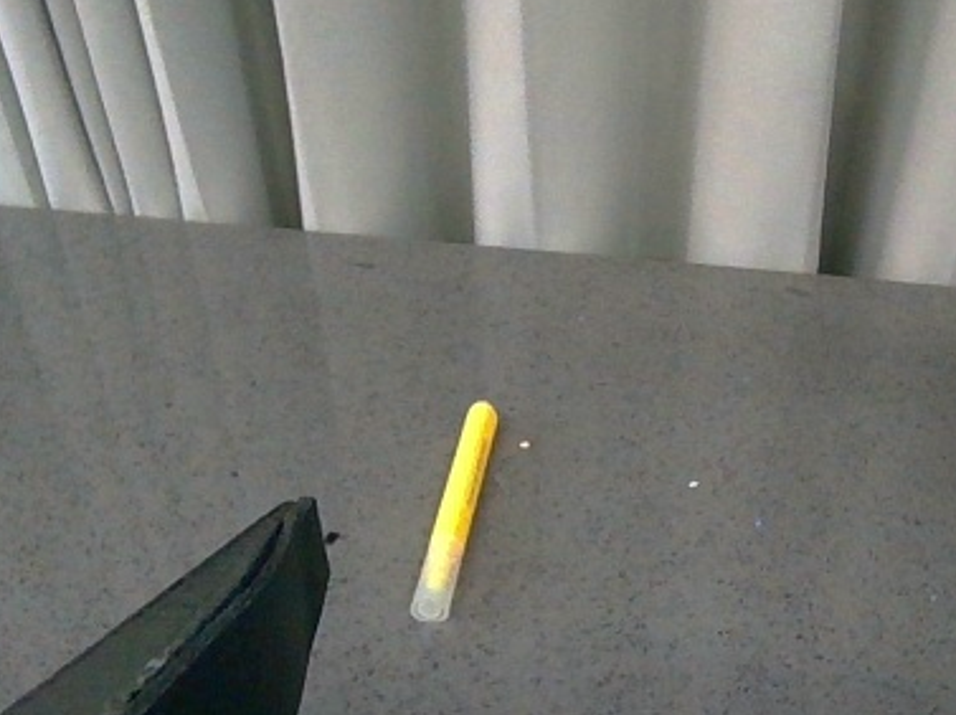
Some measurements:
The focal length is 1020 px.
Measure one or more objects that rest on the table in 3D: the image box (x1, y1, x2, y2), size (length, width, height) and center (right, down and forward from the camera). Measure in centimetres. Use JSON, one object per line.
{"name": "yellow marker", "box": [411, 401, 497, 621], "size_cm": [12.0, 1.6, 1.6], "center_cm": [-0.7, 6.6, 46.6]}

